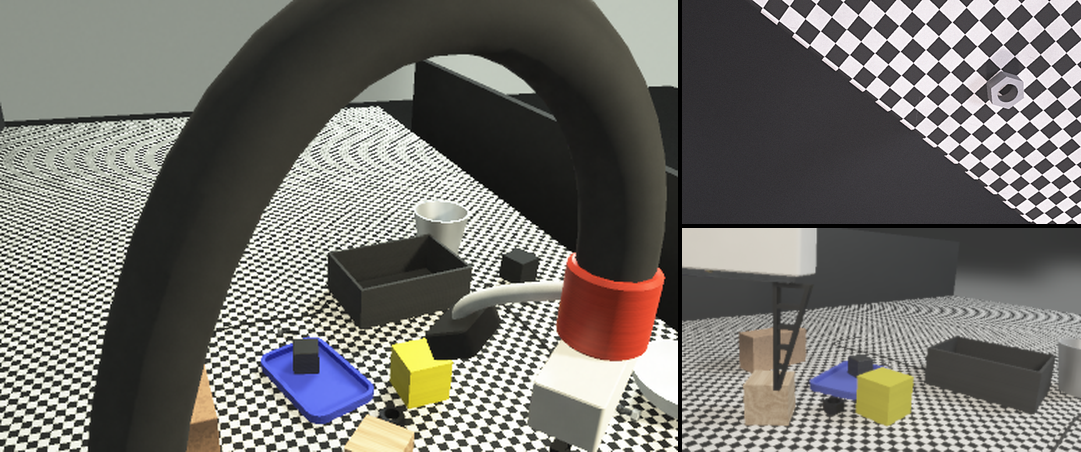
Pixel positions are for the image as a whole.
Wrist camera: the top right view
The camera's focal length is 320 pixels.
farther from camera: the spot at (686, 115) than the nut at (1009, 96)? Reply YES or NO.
YES.
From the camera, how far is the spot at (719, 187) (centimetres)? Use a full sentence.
The distance from the camera to the spot at (719, 187) is 123.9 centimetres.
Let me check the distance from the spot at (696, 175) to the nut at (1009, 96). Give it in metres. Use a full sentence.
Between the spot at (696, 175) and the nut at (1009, 96), the distance is 1.300 metres.
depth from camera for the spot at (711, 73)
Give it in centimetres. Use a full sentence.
From the viewpoint of this photo, the spot at (711, 73) is 102.6 centimetres away.
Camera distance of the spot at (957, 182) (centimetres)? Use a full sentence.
The range from the camera to the spot at (957, 182) is 122.2 centimetres.
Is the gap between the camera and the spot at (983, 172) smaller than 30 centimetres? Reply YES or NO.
YES.
